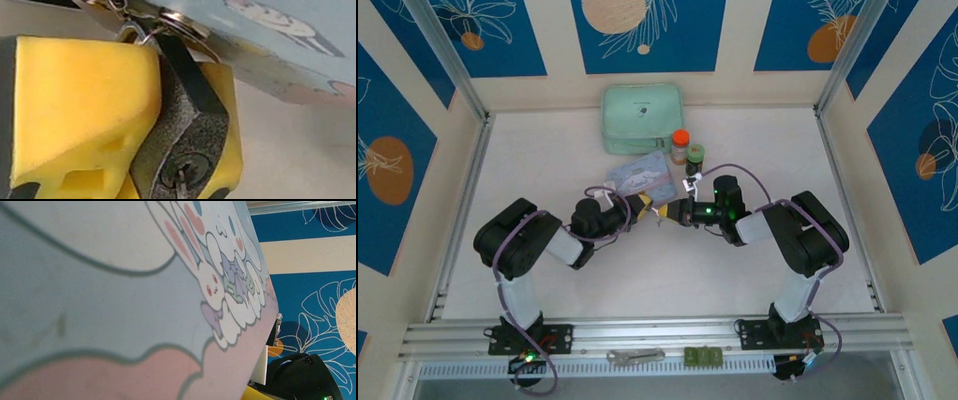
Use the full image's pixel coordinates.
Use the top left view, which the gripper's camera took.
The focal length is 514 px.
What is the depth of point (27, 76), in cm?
10.8
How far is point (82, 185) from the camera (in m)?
0.115
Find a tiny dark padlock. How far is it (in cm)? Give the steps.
Pixel: (185, 146)
Opposite edges: (153, 127), (226, 141)
Span in pixels = √((226 − 153)² + (141 − 127)²) = 74 px
Real span ≈ 1.5 cm
Distance from the camera = focal length × real span / span in pixels = 514 × 1.5 / 74 = 10.4 cm
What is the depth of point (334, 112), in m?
0.220
